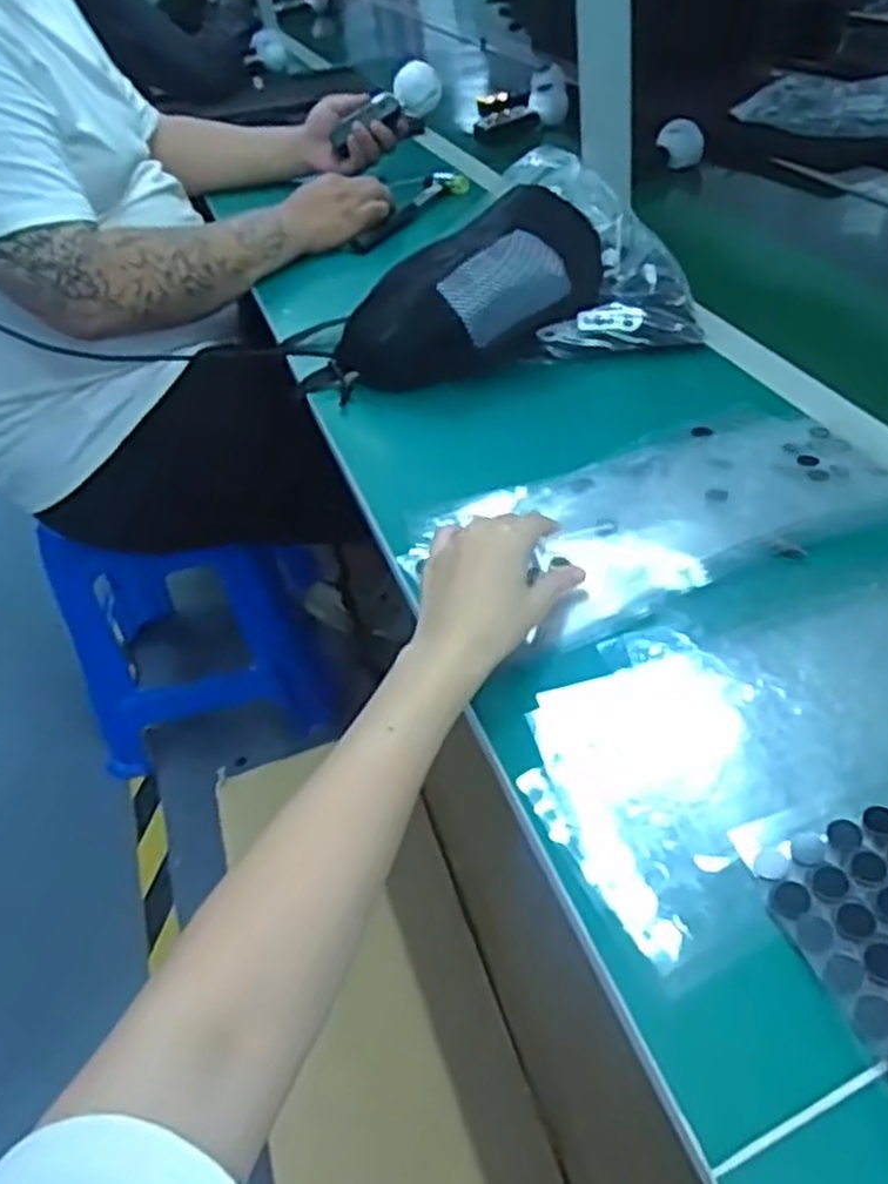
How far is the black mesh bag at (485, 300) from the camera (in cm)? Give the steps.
Opposite edges: (342, 377), (586, 216)
Actual span ≈ 26.0 cm
Apparent span = √((586 - 342)² + (377 - 216)²) = 292 px
Focal length ≈ 850 px
Depth = focal length · actual span / apparent span = 850 · 26.0 / 292 = 75.7 cm
